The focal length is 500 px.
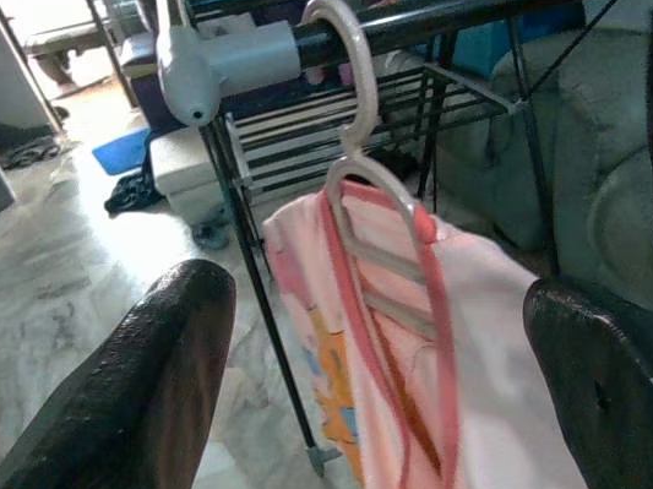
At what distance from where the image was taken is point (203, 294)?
86mm

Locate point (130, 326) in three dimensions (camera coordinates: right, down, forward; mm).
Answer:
(-28, 12, 72)

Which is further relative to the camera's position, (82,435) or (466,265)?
(466,265)

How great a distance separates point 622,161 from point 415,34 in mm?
714

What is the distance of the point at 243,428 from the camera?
3.258ft

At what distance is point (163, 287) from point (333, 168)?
0.171 metres

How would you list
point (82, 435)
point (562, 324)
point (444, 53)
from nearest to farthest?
point (82, 435) → point (562, 324) → point (444, 53)

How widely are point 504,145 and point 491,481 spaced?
925 millimetres

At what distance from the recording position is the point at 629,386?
64 millimetres

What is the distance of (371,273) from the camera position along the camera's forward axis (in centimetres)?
27.3

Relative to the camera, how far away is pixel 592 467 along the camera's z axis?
7.4 cm

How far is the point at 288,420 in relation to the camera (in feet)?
3.230

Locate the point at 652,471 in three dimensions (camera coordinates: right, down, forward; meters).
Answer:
(0.041, 0.028, 0.059)

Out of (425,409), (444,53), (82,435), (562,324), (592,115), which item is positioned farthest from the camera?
(444,53)

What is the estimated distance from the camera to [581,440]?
0.077 m

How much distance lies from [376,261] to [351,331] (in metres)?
0.055

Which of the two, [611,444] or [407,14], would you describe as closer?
[611,444]

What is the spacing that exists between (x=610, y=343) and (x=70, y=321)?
1503mm

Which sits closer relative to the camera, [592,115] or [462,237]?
[462,237]

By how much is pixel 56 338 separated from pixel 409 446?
1.277 metres

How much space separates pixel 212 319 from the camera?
0.282ft

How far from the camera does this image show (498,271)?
210 mm

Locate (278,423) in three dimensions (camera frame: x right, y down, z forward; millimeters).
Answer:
(-95, 357, 984)
